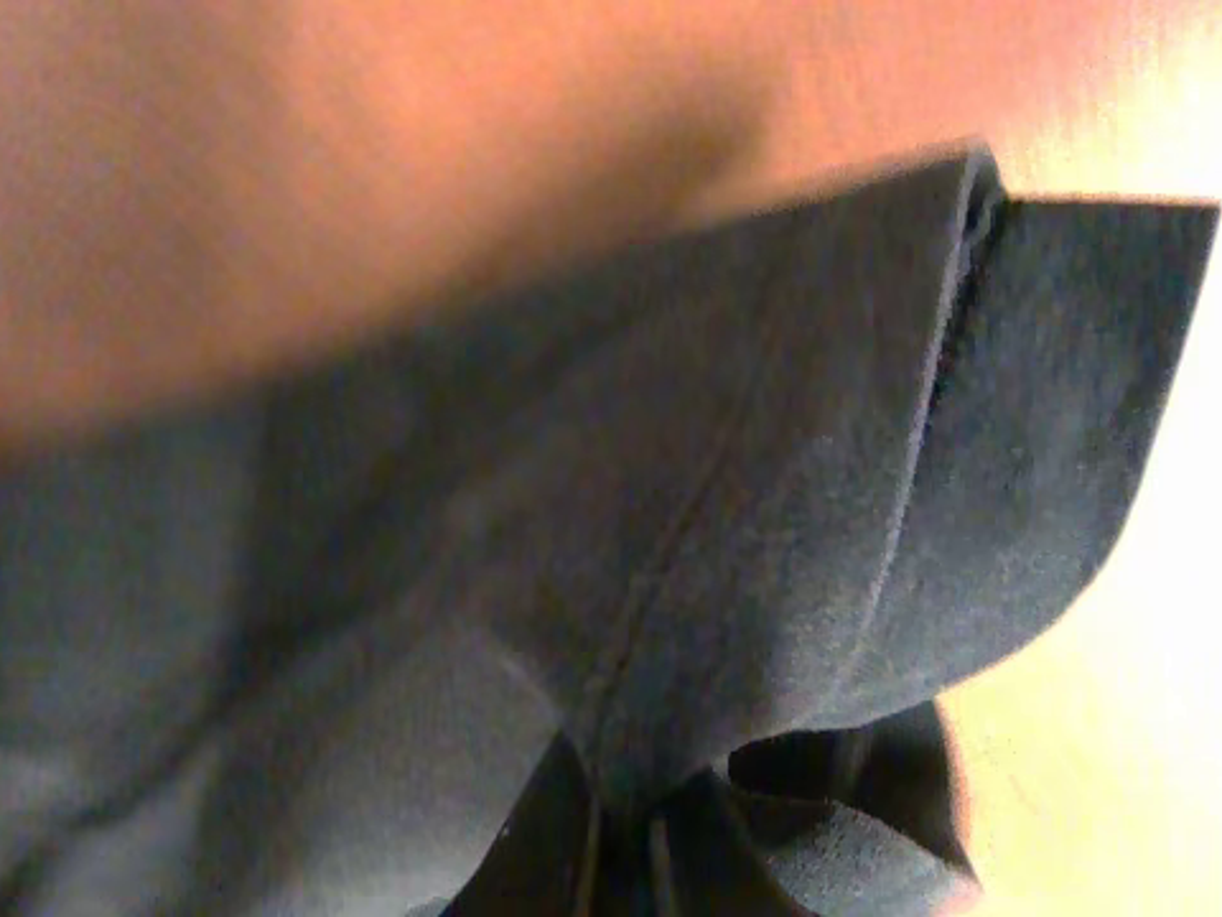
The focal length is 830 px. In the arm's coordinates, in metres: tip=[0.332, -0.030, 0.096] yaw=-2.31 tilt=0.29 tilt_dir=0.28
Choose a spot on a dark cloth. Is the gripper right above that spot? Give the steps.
Dark cloth: at (411, 607)
Spot straight below the gripper: (736, 483)
Gap right in the image ~ -0.085 m
Gap up in the image ~ -0.040 m
Image right, in the arm's axes = (cos(yaw), sin(yaw)) = (cos(-2.31), sin(-2.31)) = (-0.674, -0.739)
Image up, in the arm's axes = (-sin(yaw), cos(yaw)) = (0.739, -0.674)
Move = gap right * image right + gap up * image up = -0.085 * (-0.674, -0.739) + (-0.040) * (0.739, -0.674) = (0.028, 0.090) m
Goal = tip + move = (0.332, -0.030) + (0.028, 0.090) = (0.360, 0.060) m
Distance to move = sqrt(0.028**2 + 0.090**2) = 0.094 m
Lined up (within 0.02 m)? 0.094 >= 0.02, so no
